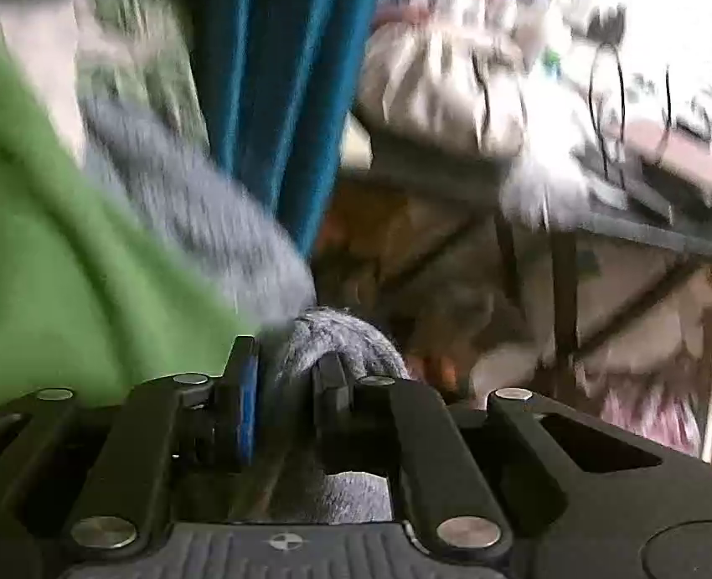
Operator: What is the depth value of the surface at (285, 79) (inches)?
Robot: The depth is 16.3 in.
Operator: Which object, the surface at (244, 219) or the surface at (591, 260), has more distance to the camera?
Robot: The surface at (591, 260) sits farther back.
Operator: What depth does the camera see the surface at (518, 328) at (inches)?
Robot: The camera is 45.1 in from the surface at (518, 328).
